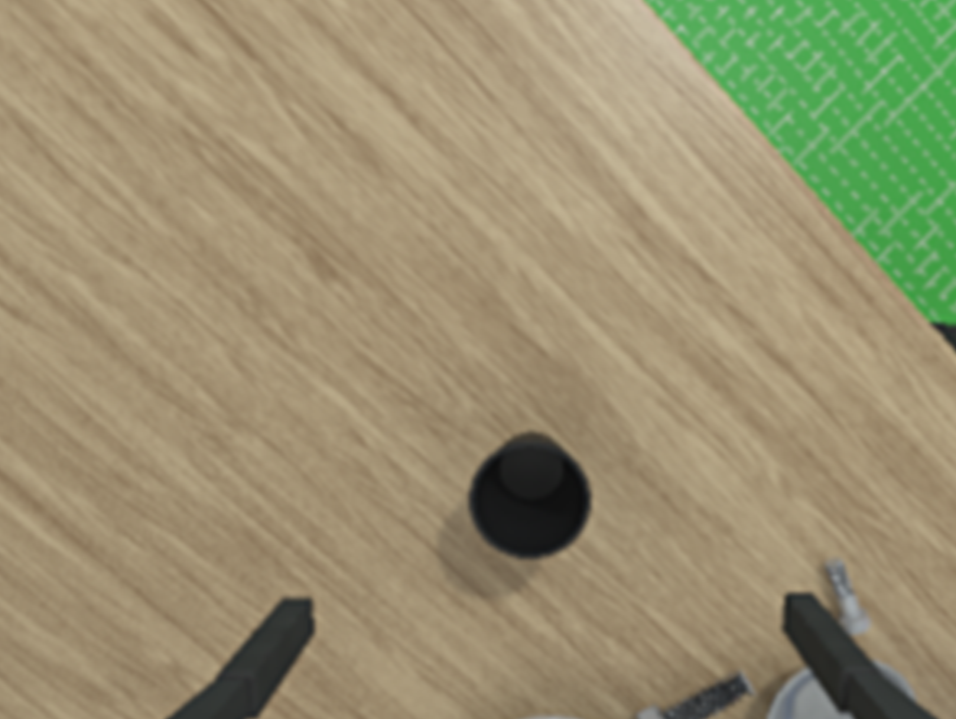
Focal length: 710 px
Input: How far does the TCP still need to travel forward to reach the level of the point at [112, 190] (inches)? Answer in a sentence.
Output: Along the gripper's pointing direction, the point at [112, 190] lies ahead of the fingertips by 12.2 in.
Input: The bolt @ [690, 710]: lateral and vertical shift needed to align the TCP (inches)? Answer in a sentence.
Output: To center the bolt @ [690, 710] on the tool axis, the gripper moves 3.7 in to the right and 8.3 in down.
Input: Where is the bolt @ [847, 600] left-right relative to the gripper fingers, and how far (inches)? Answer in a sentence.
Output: I need to move sideways to line up with the bolt @ [847, 600], and the move is 7.7 in to the right.
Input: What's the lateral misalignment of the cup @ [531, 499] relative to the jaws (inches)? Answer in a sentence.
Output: To line the gripper up with the cup @ [531, 499], it needs to move 0.4 in to the left.
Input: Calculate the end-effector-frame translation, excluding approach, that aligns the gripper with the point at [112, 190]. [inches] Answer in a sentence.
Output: The lateral and vertical move bringing the gripper in line with the point at [112, 190] is 9.9 in to the left and 4.6 in up.
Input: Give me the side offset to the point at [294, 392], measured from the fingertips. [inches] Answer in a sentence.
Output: The TCP must translate sideways to align with the point at [294, 392], by 6.2 in to the left.
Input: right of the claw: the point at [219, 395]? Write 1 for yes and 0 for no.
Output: 0
